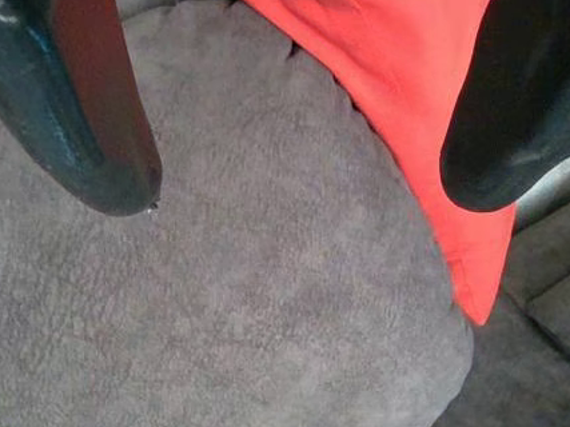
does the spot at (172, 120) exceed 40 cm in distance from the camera No
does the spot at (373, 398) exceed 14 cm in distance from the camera Yes
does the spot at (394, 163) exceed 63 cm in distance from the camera No
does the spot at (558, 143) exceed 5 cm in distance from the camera Yes
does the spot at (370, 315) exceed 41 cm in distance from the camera No
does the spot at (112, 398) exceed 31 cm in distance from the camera No
